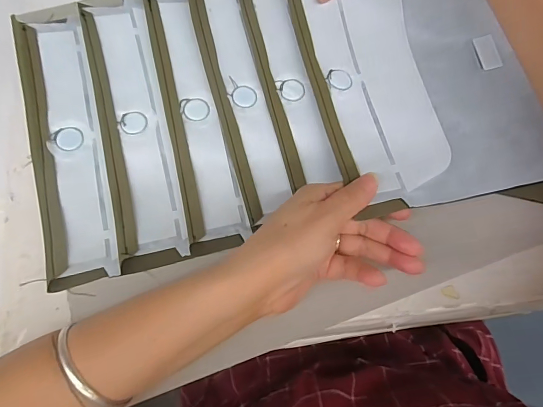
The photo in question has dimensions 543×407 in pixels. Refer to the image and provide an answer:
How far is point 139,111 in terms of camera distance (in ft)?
1.09

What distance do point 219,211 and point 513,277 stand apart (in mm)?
243

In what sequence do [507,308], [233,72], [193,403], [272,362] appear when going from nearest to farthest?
[507,308] < [233,72] < [272,362] < [193,403]

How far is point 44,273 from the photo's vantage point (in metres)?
0.30

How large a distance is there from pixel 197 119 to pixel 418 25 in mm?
219

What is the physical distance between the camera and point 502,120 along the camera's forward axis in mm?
316

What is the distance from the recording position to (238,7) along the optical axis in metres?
0.34

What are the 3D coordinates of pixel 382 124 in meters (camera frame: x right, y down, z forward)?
(0.096, -0.069, 0.311)

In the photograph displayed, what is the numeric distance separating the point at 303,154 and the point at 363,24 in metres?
0.14

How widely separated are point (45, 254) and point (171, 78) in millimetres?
180

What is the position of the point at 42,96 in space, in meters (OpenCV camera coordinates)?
(-0.205, -0.097, 0.334)

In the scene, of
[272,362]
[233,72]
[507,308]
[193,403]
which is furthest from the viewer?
[193,403]

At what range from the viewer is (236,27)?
33.8 centimetres

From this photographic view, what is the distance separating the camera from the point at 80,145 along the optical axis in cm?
32.7

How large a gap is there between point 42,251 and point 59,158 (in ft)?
0.26

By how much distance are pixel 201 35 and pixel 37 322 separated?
0.896 feet

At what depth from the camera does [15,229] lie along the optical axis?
0.31 m

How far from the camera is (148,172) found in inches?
12.52

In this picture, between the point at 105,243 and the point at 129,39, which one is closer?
the point at 105,243

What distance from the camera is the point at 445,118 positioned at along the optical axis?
314 millimetres

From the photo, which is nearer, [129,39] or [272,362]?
[129,39]

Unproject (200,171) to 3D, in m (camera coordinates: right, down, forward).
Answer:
(-0.060, -0.028, 0.313)
